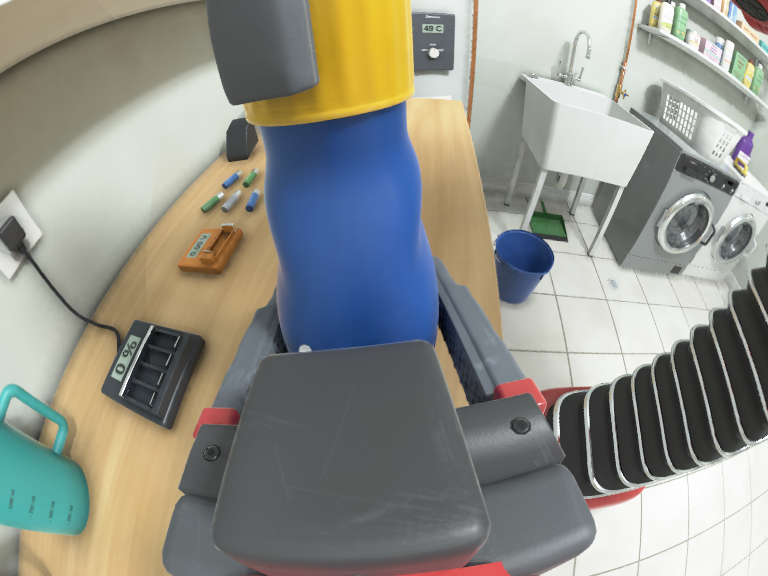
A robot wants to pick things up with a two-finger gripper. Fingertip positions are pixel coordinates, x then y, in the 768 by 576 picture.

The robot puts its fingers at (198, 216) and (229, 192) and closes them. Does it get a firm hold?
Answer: Yes

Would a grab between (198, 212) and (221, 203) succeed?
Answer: No

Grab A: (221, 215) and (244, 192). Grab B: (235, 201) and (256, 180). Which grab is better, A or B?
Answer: A

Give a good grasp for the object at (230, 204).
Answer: [[216, 219], [248, 188]]

